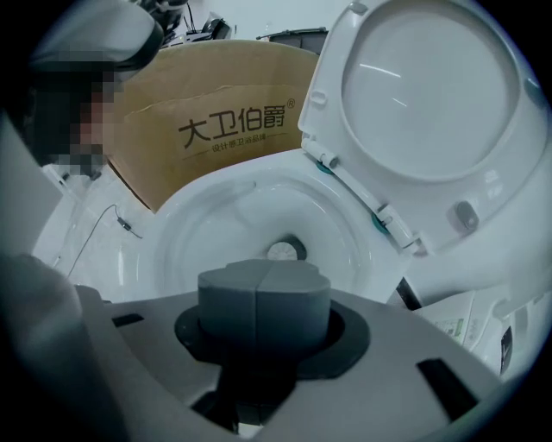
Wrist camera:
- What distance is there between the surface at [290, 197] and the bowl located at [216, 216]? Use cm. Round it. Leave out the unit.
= 18
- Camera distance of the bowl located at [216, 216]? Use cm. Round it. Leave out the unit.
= 27
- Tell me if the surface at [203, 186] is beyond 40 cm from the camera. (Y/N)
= N.
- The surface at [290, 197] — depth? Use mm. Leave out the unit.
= 327
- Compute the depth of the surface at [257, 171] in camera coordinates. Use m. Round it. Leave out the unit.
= 0.26
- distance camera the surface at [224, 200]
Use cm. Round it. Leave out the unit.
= 27
